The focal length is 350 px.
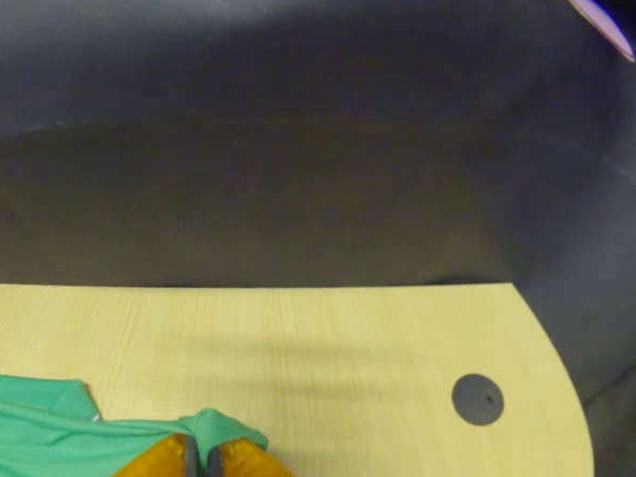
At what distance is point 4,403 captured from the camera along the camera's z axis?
133 mm

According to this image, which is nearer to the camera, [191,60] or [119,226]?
[191,60]

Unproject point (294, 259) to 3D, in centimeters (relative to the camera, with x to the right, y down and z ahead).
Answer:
(-2.0, 2.0, 29.5)

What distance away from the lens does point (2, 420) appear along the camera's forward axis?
124 mm

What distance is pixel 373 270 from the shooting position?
0.325 metres

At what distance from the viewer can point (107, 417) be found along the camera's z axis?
16.8cm

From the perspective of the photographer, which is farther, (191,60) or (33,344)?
(33,344)

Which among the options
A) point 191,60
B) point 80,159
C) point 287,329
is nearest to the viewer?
point 191,60

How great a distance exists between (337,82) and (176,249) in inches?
7.49

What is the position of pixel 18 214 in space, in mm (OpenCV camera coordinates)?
(-228, -31, 193)

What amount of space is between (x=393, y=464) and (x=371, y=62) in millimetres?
282

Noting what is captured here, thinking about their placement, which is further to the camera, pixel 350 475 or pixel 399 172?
pixel 399 172

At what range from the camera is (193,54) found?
15.4 cm

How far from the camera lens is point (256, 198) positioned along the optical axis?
238mm

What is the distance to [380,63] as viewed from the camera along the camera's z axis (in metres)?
0.179

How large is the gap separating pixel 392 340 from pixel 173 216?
0.217m

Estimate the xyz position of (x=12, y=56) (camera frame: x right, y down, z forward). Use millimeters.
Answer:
(-159, -136, 113)

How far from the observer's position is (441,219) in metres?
0.286

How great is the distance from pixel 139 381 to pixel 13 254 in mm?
184

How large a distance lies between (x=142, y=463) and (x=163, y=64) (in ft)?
0.703

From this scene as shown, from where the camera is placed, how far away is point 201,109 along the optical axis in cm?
17.9

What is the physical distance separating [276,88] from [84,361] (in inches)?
10.18

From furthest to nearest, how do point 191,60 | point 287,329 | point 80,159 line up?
point 287,329
point 80,159
point 191,60
